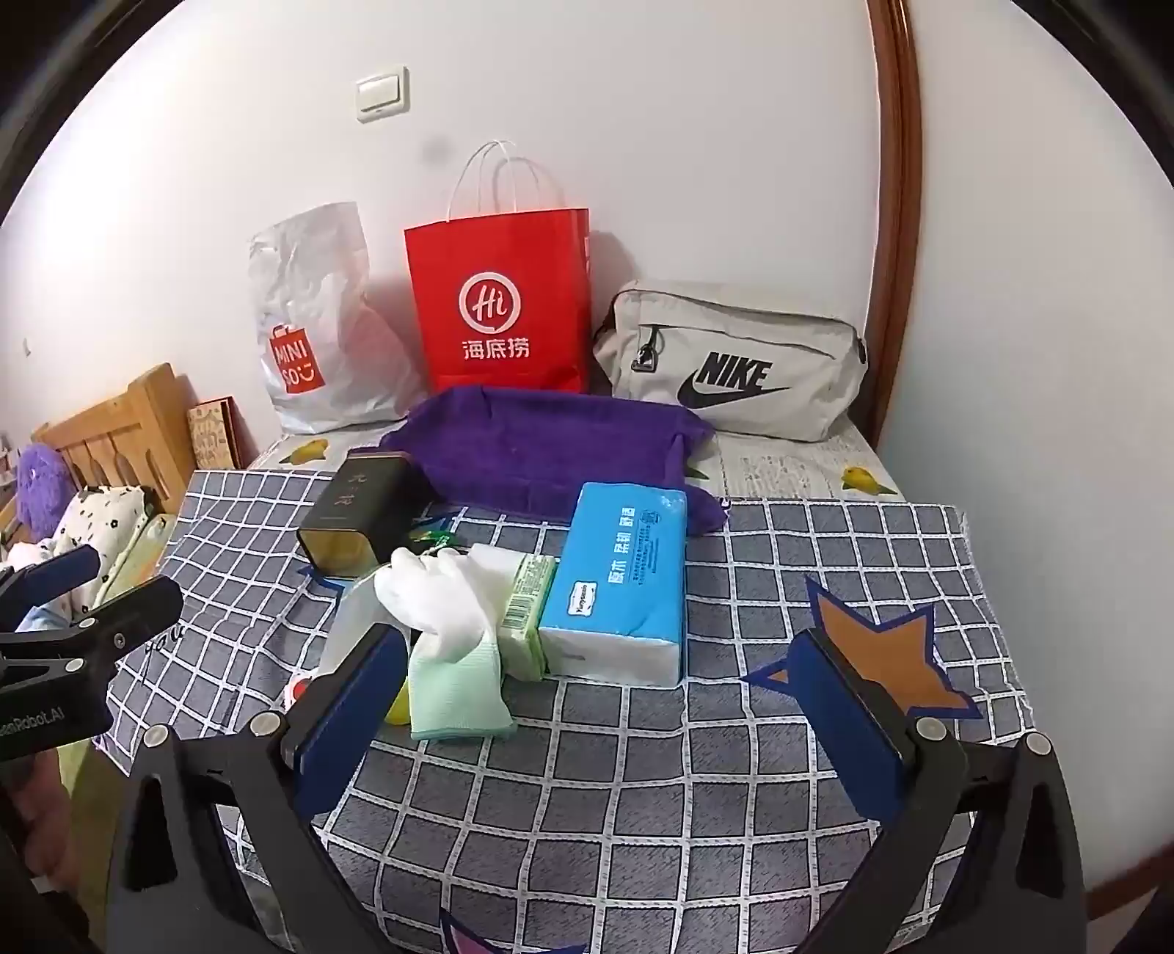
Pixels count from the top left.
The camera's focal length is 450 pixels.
distance from the purple towel at pixel column 495, row 448 to the red paper bag at pixel column 499, row 286	21.0 centimetres
the blue tissue pack real width	8.5 centimetres
the red paper bag at pixel column 499, row 286 distance from viewpoint	52.1 centimetres
farther item, the purple towel vs the blue tissue pack	the purple towel
